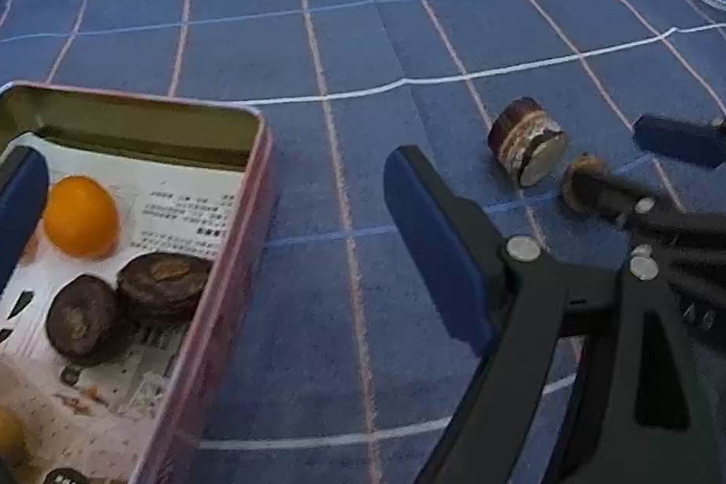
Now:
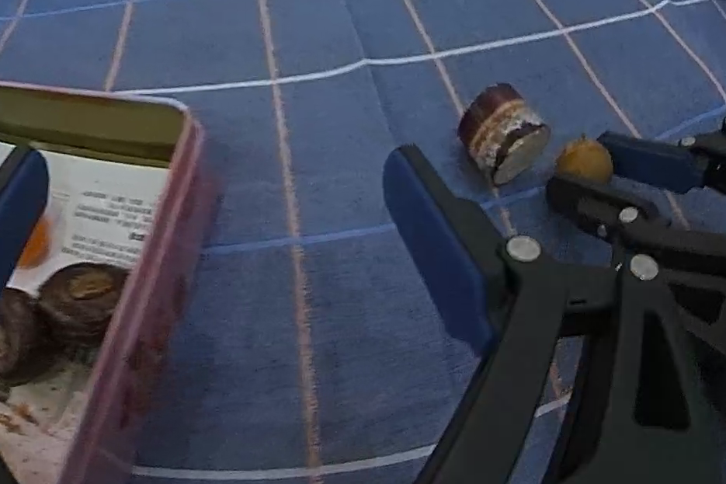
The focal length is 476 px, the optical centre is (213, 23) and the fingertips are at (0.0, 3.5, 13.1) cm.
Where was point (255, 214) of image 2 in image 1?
[311, 211]
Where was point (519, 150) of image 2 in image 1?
[541, 154]
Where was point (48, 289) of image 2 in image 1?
[128, 274]
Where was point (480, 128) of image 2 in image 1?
[508, 136]
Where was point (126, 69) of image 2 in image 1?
[185, 84]
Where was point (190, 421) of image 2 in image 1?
[255, 396]
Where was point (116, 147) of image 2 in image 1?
[180, 152]
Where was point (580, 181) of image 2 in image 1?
[600, 176]
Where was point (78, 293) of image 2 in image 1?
[159, 276]
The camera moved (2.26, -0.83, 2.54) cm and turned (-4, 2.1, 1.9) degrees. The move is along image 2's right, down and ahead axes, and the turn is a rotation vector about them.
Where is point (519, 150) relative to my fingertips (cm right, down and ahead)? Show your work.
Same point in image 1: (541, 154)
Lens distortion: too large to triangulate
Depth ≈ 15.3 cm
Right of the camera ≈ 11.9 cm
Down from the camera ≈ 5.0 cm
From the fingertips = (right, down, depth) - fingertips = (11.9, 5.0, 15.3) - (0.0, 3.5, 13.1) = (11.9, 1.5, 2.2) cm
Would the fingertips close on that exact spot? no
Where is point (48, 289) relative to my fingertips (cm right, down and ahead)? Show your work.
Same point in image 1: (128, 274)
Lens distortion: too large to triangulate
Depth ≈ 14.1 cm
Right of the camera ≈ -5.8 cm
Down from the camera ≈ 9.3 cm
From the fingertips = (right, down, depth) - fingertips = (-5.8, 9.3, 14.1) - (0.0, 3.5, 13.1) = (-5.8, 5.8, 1.0) cm
Would the fingertips close on that exact spot? no
